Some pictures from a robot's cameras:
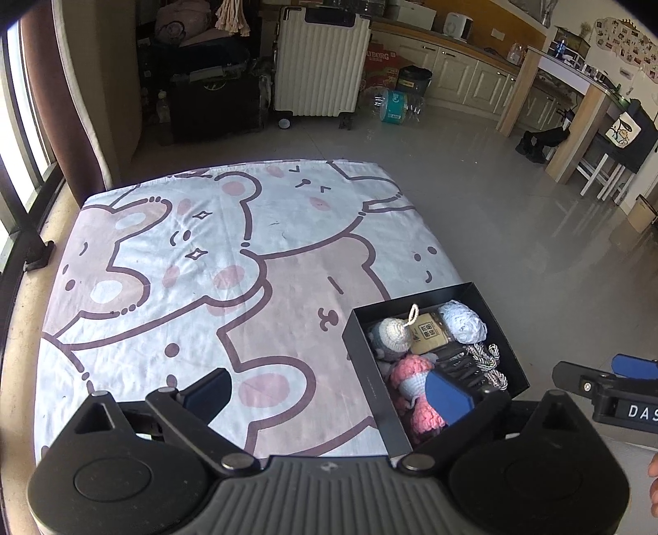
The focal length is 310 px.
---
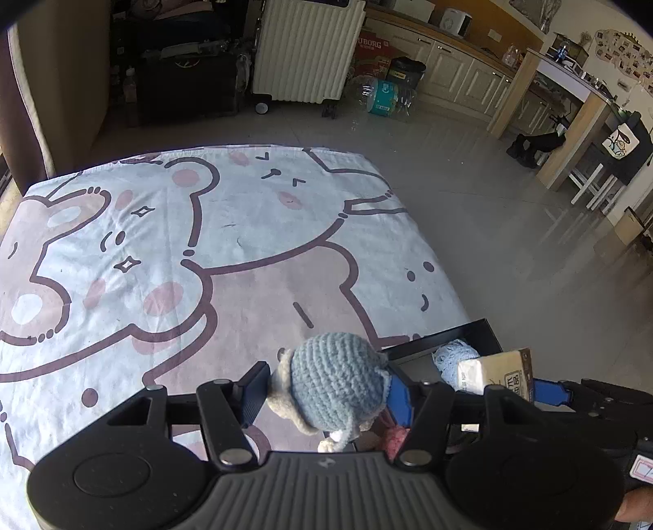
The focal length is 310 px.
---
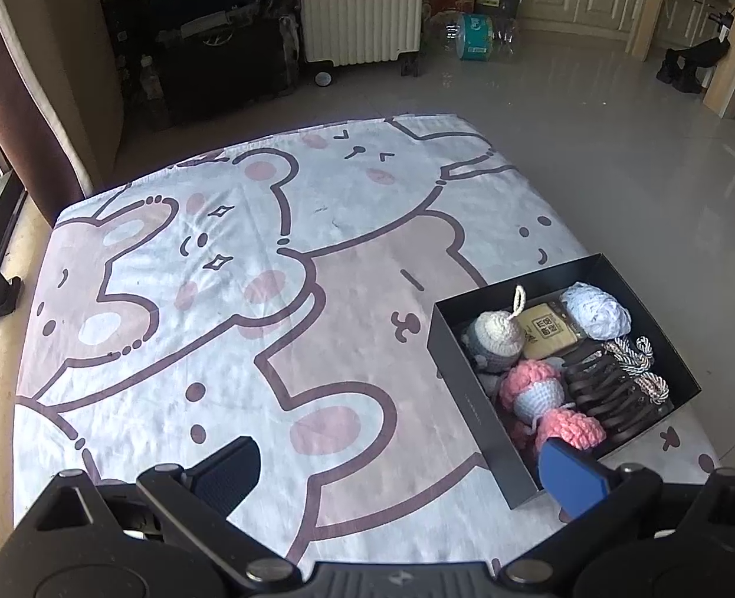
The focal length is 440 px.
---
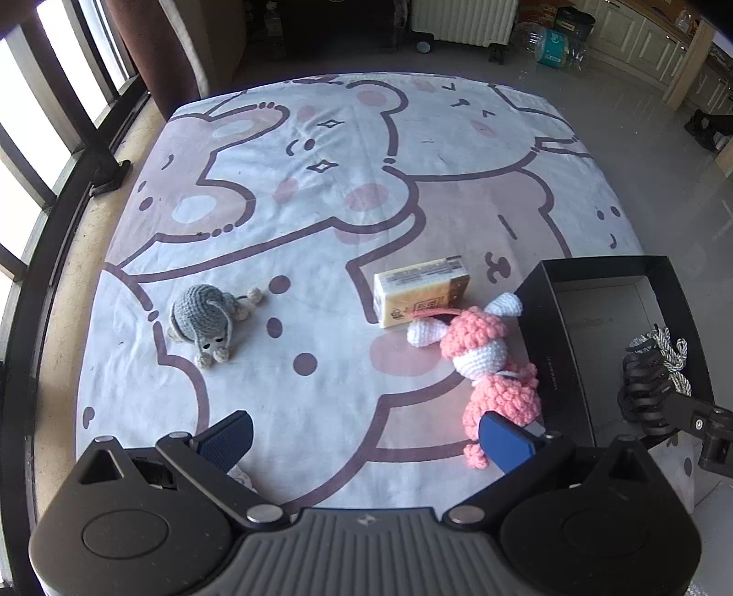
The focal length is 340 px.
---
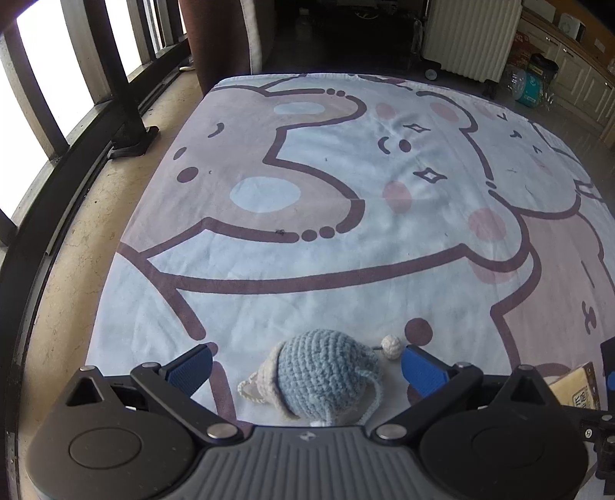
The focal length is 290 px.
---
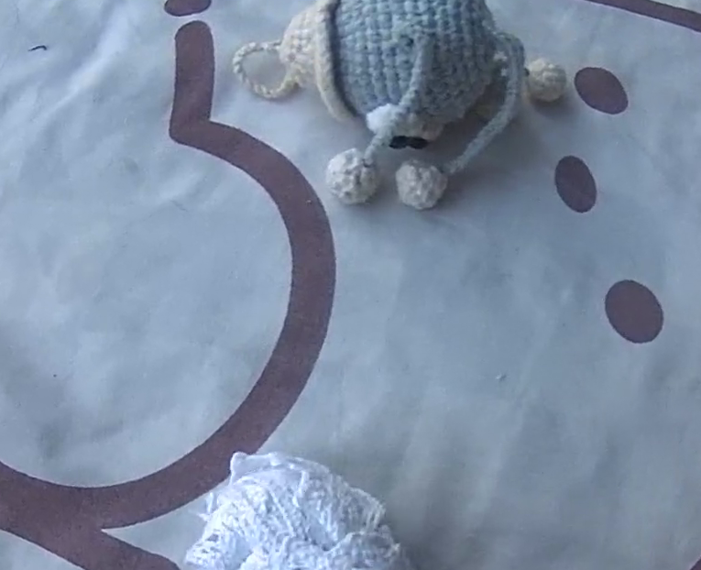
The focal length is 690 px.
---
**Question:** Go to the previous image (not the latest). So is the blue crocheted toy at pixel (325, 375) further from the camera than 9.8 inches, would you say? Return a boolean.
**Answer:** False

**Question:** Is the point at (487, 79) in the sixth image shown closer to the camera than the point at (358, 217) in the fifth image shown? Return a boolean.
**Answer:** True

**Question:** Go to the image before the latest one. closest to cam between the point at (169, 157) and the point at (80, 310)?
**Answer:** The point at (80, 310)

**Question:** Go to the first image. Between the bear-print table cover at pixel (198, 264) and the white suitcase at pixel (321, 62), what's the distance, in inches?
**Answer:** 39.5 inches

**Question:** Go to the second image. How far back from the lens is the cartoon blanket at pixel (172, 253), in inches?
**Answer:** 13.5 inches

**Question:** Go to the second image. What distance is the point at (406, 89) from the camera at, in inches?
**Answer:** 44.2 inches

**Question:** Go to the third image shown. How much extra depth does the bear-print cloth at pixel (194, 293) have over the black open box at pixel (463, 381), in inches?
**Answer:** 5.0 inches

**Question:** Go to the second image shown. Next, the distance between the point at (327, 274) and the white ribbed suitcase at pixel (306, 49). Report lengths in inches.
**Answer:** 37.4 inches

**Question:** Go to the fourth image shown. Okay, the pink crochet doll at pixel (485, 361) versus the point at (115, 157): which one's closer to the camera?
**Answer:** The pink crochet doll at pixel (485, 361)

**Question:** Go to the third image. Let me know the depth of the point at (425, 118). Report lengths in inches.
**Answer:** 27.6 inches

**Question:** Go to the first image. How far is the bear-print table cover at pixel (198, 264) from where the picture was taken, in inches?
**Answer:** 17.6 inches

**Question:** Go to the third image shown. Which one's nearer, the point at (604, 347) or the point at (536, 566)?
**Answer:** The point at (536, 566)

